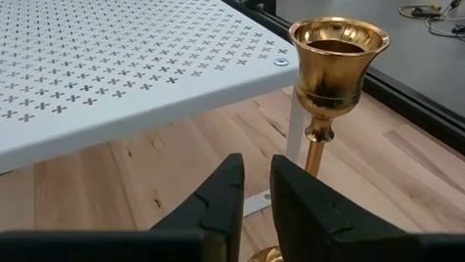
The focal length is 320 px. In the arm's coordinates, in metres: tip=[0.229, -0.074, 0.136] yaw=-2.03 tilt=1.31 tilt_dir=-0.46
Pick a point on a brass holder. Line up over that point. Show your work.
Brass holder: pixel (329, 82)
Where the gripper would land: (254, 199)
Error right in the image ~ 0.023 m
Error up in the image ~ 0.012 m
Image right, in the arm's axes = (cos(yaw), sin(yaw)) = (cos(-2.03), sin(-2.03)) = (-0.443, -0.896)
Image up, in the arm's axes = (-sin(yaw), cos(yaw)) = (0.896, -0.443)
Move = error right * image right + error up * image up = 0.023 * (-0.443, -0.896) + 0.012 * (0.896, -0.443) = (0.001, -0.026) m
New position = tip + move = (0.229, -0.074) + (0.001, -0.026) = (0.230, -0.100) m
Length of the move = sqrt(0.001**2 + (-0.026)**2) = 0.026 m
Already lined up (within 0.02 m)? 0.026 >= 0.02, so no
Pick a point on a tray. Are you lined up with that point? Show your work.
Tray: pixel (100, 43)
Where the gripper would land: (254, 199)
Error right in the image ~ -0.103 m
Error up in the image ~ 0.139 m
Image right, in the arm's axes = (cos(yaw), sin(yaw)) = (cos(-2.03), sin(-2.03)) = (-0.443, -0.896)
Image up, in the arm's axes = (-sin(yaw), cos(yaw)) = (0.896, -0.443)
Move = error right * image right + error up * image up = -0.103 * (-0.443, -0.896) + 0.139 * (0.896, -0.443) = (0.170, 0.031) m
New position = tip + move = (0.229, -0.074) + (0.170, 0.031) = (0.399, -0.043) m
Length of the move = sqrt(0.170**2 + 0.031**2) = 0.173 m
Lined up (within 0.02 m)? 0.173 >= 0.02, so no
